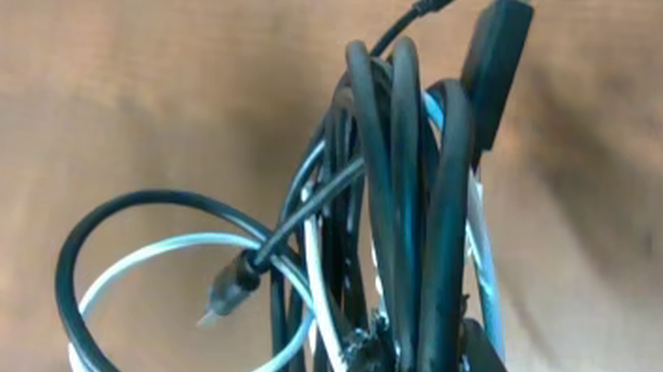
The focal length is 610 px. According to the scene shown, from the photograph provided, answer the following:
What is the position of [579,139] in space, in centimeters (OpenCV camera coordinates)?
(12.1, -2.2, 28.5)

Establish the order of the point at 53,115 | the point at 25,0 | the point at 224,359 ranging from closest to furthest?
the point at 224,359 < the point at 53,115 < the point at 25,0

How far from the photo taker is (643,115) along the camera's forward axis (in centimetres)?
26.9

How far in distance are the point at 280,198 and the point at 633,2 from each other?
23.5cm

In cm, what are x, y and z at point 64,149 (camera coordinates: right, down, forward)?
(-23.0, -3.3, 56.0)

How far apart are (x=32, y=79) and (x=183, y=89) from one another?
0.230 m

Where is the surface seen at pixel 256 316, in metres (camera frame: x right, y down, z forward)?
(-0.044, 0.079, 0.385)

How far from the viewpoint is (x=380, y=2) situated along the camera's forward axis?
38.2 cm

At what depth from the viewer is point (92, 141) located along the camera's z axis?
1.764 ft

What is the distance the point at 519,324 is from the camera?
0.935 feet

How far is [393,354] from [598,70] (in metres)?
0.247

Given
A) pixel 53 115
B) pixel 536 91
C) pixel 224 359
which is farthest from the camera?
pixel 53 115

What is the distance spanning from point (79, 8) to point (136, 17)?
0.097 metres

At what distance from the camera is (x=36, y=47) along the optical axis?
0.638 meters

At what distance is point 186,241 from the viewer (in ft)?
1.427

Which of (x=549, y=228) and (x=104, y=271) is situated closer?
(x=549, y=228)

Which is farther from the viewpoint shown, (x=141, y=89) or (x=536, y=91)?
(x=141, y=89)

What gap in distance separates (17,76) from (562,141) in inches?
22.21

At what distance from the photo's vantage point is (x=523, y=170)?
0.984 feet

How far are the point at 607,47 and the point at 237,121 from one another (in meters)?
0.252

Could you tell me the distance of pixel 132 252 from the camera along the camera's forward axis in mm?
469

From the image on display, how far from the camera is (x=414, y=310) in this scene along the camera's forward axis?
8.7 centimetres

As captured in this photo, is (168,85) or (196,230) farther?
(168,85)
